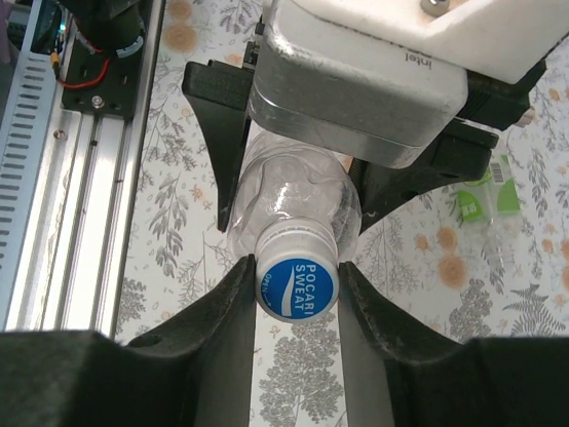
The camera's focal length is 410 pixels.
Guess how far pixel [349, 222] is from the lens.
About 18.9 centimetres.
Judging from the image, how far is pixel [499, 144] from pixel [349, 222]?
About 47.9 centimetres.
the camera and pixel [289, 120] more than 12 centimetres apart? Yes or no?
No.
Tell me the distance from the viewpoint to pixel [137, 286].
About 40.6 centimetres.
How far off is pixel [499, 144] from whoever took this picture?
About 56.4 centimetres.
What's the distance to pixel [511, 202] from the camera position?
About 47.1 centimetres.
What distance separates pixel [492, 185] from the camera?
About 47.2 centimetres.
